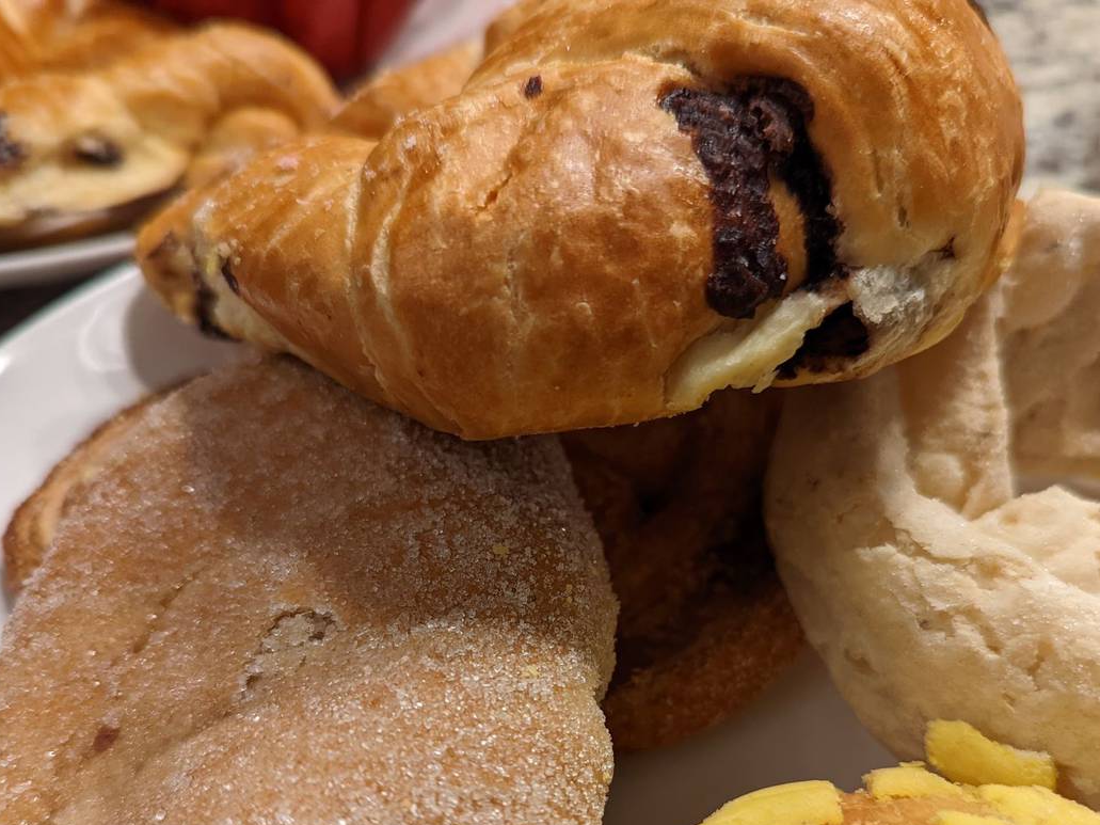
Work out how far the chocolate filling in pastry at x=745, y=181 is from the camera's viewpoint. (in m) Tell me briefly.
In camera coordinates, the chocolate filling in pastry at x=745, y=181 has a depth of 0.215 metres.
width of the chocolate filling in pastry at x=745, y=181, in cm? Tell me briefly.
In reality, the chocolate filling in pastry at x=745, y=181 is 1.6 centimetres wide.
